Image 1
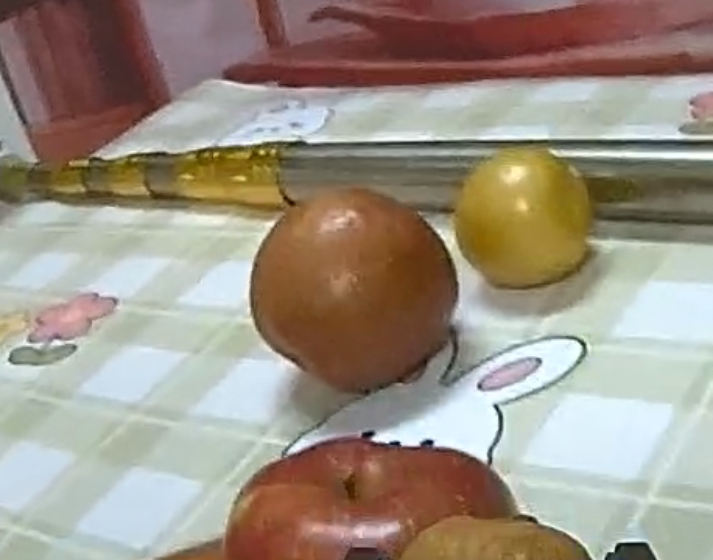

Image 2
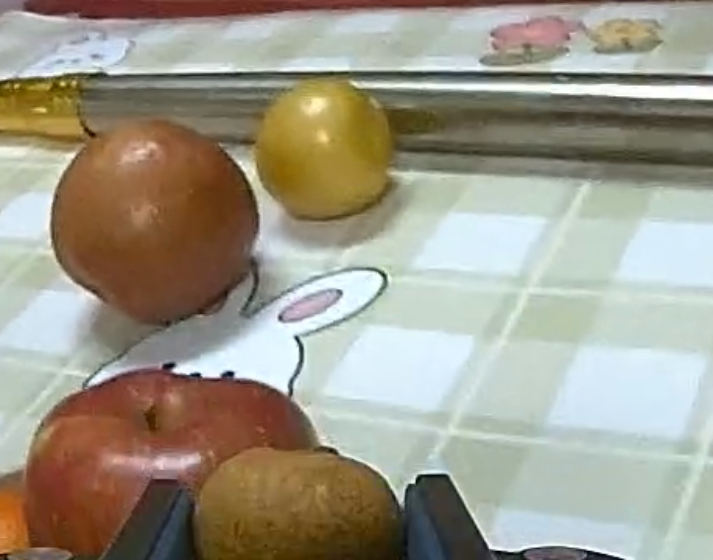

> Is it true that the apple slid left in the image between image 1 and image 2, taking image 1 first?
yes
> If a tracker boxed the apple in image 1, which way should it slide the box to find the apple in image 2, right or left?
left
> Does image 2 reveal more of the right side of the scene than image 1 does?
yes
